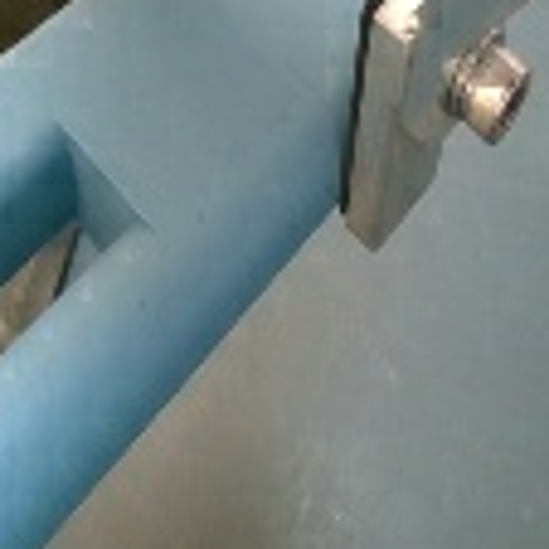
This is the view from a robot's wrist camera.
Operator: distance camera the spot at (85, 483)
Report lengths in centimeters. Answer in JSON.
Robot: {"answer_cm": 10.8}
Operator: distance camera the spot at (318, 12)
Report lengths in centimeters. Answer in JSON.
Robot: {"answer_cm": 13.7}
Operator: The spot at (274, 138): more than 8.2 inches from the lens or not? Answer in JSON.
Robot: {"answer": false}
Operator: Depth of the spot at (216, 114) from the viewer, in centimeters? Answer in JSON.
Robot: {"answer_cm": 12.5}
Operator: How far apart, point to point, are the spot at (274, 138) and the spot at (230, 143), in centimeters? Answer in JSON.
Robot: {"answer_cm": 0.7}
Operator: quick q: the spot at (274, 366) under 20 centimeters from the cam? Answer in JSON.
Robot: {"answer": false}
